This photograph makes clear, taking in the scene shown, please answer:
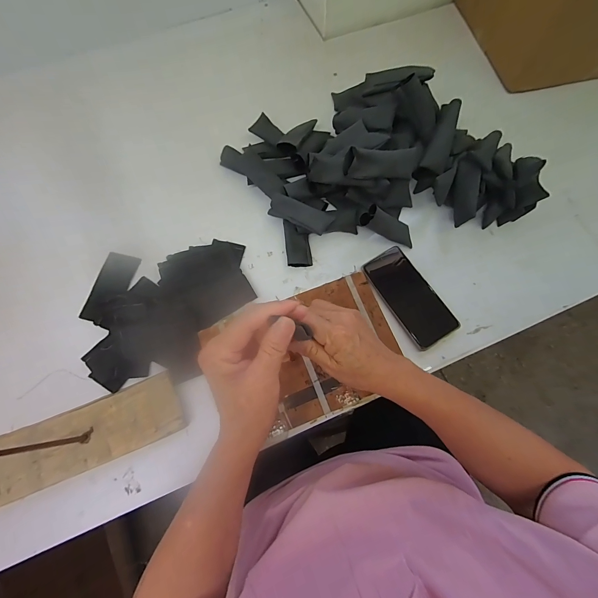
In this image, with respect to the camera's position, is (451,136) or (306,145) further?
(306,145)

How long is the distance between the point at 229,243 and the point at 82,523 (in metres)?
0.429

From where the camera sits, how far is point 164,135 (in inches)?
23.09

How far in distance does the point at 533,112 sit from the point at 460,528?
709 mm

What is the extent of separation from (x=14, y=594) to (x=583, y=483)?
3.291 feet

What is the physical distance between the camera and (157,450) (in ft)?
1.402

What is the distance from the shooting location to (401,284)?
18.93 inches

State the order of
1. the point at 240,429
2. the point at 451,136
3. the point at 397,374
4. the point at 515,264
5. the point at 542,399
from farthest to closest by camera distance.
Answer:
the point at 542,399 > the point at 515,264 > the point at 451,136 > the point at 397,374 > the point at 240,429

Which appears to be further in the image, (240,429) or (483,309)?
(483,309)

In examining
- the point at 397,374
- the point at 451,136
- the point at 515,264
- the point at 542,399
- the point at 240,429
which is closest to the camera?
the point at 240,429

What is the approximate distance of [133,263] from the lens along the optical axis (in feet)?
1.644

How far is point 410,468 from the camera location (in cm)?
40.9

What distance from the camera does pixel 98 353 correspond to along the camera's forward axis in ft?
1.495

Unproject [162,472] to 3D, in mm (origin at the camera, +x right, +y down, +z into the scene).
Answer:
(-189, 241, 418)

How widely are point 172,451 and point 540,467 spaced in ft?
1.435

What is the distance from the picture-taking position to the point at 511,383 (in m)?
1.178

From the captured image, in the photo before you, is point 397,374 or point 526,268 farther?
point 526,268

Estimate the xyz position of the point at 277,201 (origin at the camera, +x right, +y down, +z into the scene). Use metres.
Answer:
(-0.035, -0.159, 0.490)

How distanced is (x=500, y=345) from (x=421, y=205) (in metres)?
0.963

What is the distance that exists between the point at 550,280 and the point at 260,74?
2.294 ft

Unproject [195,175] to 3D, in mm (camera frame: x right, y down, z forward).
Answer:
(-189, -226, 550)

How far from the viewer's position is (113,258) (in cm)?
50.7

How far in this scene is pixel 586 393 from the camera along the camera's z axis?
1.156 meters
